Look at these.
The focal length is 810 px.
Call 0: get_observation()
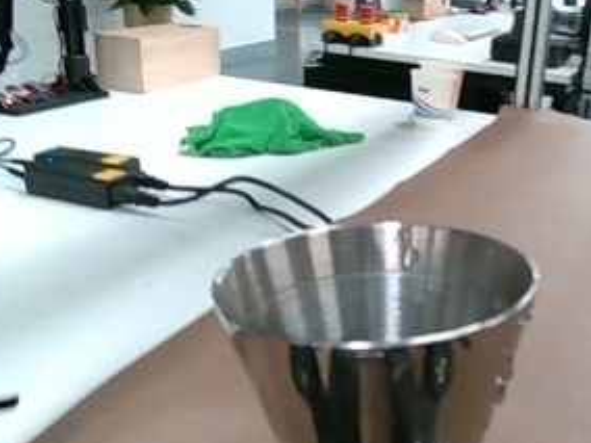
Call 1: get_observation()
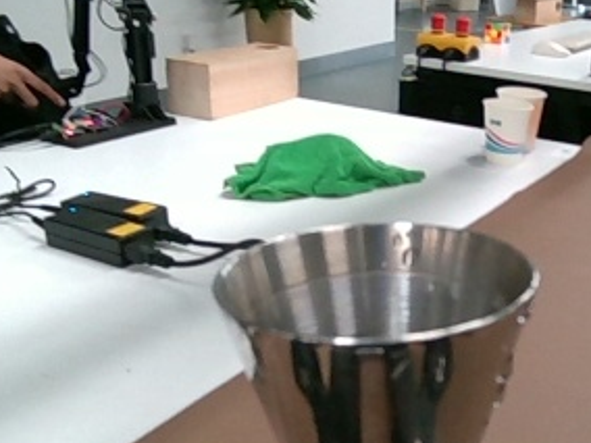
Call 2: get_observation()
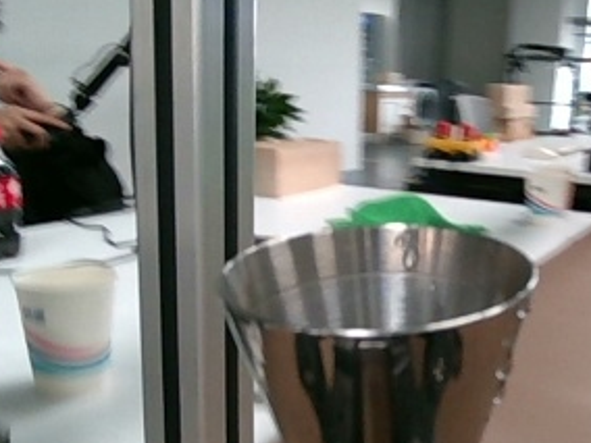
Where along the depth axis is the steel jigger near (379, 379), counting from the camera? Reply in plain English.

The steel jigger near (379, 379) is at a depth of 10.3 centimeters.

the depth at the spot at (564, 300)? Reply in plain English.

In camera coordinates, the spot at (564, 300) has a depth of 82.6 centimeters.

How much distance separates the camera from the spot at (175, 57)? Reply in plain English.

Relative to the camera, the spot at (175, 57) sits at a depth of 35.1 centimeters.

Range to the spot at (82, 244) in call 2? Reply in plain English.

From where the picture was taken, the spot at (82, 244) in call 2 is about 111.2 centimeters away.

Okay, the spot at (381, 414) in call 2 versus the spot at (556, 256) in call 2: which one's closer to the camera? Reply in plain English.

For the spot at (381, 414) in call 2 versus the spot at (556, 256) in call 2, closer to the camera is the spot at (381, 414) in call 2.

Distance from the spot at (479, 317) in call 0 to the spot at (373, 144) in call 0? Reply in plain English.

The direct distance between the spot at (373, 144) in call 0 and the spot at (479, 317) in call 0 works out to 104.5 centimeters.

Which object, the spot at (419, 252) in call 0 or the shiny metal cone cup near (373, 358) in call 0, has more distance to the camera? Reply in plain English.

Checking the spot at (419, 252) in call 0 against the shiny metal cone cup near (373, 358) in call 0, the farther from the camera turns out to be the spot at (419, 252) in call 0.

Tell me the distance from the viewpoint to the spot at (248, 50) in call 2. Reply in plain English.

The range from the camera to the spot at (248, 50) in call 2 is 37.1 centimeters.

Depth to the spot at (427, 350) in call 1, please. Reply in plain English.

The spot at (427, 350) in call 1 appears at a camera distance of 10.0 centimeters.

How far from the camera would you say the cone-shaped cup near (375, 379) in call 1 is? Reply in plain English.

The cone-shaped cup near (375, 379) in call 1 sits 10.1 centimeters from the camera.

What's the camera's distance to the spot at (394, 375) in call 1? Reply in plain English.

The spot at (394, 375) in call 1 appears at a camera distance of 10.1 centimeters.

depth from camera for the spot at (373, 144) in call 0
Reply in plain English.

As far as I can tell, the spot at (373, 144) in call 0 is 116.0 centimeters from the camera.

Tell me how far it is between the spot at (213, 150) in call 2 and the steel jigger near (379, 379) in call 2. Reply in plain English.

In the real scene, the spot at (213, 150) in call 2 and the steel jigger near (379, 379) in call 2 are separated by 26.9 centimeters, point to point.

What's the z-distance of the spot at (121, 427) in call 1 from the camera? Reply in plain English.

The distance between the lens and the spot at (121, 427) in call 1 is 54.9 centimeters.

